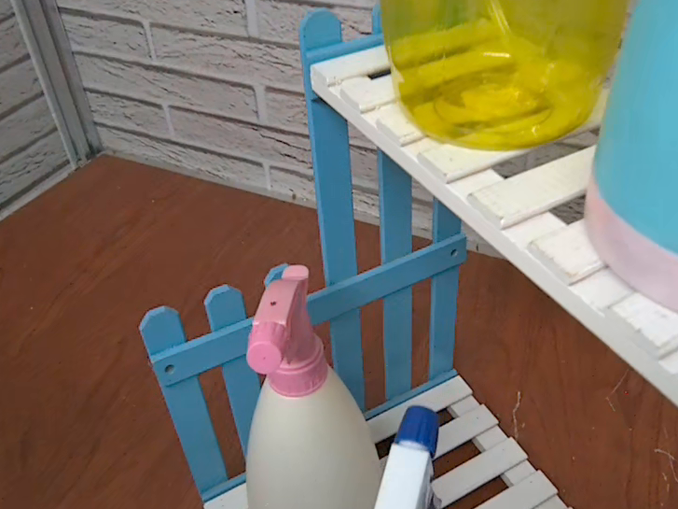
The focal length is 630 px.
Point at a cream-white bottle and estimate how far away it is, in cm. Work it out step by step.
Pixel: (311, 448)
Edges: (251, 426), (367, 426)
Span in the image = 367 - 251 = 116 px
Actual span: about 6.5 cm
Depth = focal length * actual span / span in the image = 630 * 6.5 / 116 = 35.3 cm
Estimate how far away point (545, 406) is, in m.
0.52
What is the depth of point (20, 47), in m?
0.77
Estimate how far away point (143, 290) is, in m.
0.65
